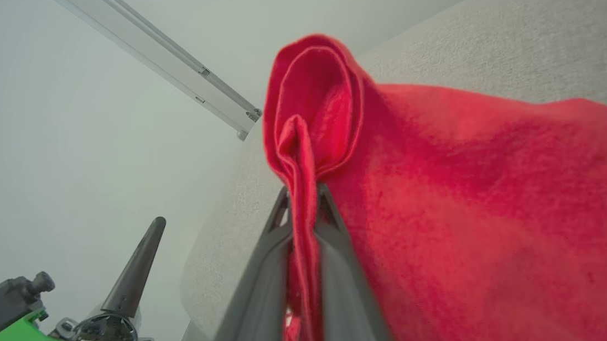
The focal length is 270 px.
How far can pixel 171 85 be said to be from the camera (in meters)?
0.958

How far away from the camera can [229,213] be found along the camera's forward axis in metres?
0.483

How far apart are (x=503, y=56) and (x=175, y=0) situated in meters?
0.876

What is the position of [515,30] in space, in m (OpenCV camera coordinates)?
(0.198, -0.131, 0.252)

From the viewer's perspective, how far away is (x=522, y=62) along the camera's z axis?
0.743 feet

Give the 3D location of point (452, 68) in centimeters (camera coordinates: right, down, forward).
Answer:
(15.2, -10.4, 27.9)

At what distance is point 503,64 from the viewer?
0.239 m

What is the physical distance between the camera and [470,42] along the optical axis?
0.286 m

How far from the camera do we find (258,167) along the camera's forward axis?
0.496 meters

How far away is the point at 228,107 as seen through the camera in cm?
110.8

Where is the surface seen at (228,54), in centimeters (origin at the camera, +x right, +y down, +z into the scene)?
(-25.9, -39.7, 92.4)

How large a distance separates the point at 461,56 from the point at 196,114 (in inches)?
36.84

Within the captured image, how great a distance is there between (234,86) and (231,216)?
72.4 centimetres

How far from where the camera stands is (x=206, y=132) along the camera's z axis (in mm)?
1028

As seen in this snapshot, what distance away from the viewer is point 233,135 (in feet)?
3.591
